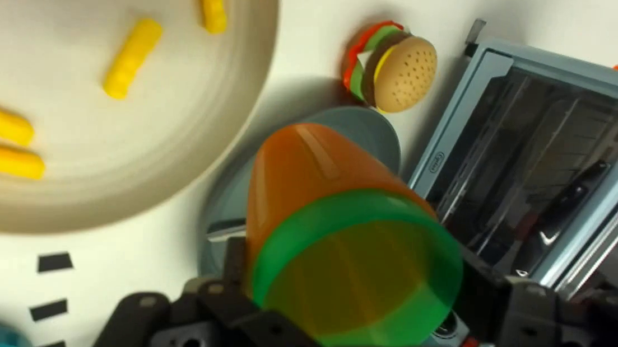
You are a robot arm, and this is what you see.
Operator: Which way should the plate at pixel 21,54 slide to reach the nearer side edge of the photo, left or right?
(1) right (2) left
Robot: (2)
Operator: With pixel x increasing to the right, is the plate at pixel 21,54's x-coordinate minus the image centre's x positive or negative?
(1) negative (2) positive
Robot: (1)
